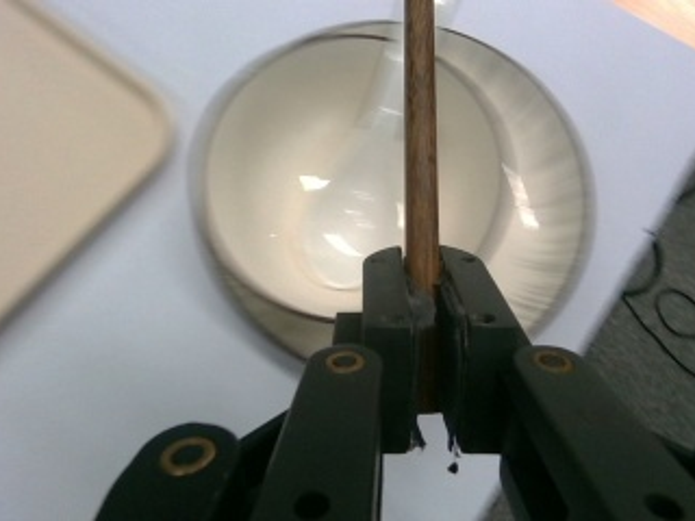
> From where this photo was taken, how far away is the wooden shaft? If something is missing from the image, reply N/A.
Approx. 10.5 centimetres.
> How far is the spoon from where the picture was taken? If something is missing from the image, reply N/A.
Approx. 20.8 centimetres.
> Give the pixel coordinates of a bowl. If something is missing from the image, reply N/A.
(246,229)
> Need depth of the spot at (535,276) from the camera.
Approx. 21.5 centimetres.
